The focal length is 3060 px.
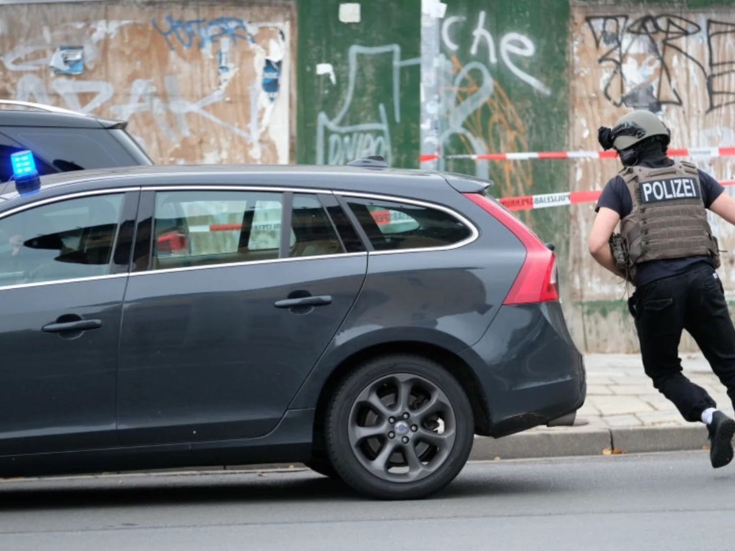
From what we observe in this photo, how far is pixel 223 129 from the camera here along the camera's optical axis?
81.0ft

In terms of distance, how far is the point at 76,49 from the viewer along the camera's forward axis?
80.5 ft

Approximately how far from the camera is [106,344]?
13.4m

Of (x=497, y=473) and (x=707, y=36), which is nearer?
(x=497, y=473)

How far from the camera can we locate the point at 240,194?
14.0m

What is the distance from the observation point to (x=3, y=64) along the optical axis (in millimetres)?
24501

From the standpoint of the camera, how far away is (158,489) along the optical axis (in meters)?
15.8

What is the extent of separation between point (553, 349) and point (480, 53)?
10.9 metres

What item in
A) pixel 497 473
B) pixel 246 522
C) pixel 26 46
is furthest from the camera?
pixel 26 46

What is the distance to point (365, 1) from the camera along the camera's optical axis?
80.9 ft

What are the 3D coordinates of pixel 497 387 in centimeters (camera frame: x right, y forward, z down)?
(59, 1396, 51)

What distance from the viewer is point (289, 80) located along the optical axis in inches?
971

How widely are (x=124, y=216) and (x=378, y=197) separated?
4.09 ft

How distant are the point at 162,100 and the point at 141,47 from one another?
1.50ft

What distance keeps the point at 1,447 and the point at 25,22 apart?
11.6m

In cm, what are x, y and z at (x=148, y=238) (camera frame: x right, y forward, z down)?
(-98, 1377, -17)

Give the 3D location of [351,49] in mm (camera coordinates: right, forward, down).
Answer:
(-129, 24677, -1823)

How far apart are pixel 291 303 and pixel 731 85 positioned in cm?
1190

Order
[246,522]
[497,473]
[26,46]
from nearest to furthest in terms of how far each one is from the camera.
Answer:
[246,522], [497,473], [26,46]

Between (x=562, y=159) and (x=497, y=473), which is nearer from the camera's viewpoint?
(x=497, y=473)

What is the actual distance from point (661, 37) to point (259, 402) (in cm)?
1184

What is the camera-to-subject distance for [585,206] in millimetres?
25116

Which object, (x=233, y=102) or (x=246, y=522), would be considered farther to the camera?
(x=233, y=102)
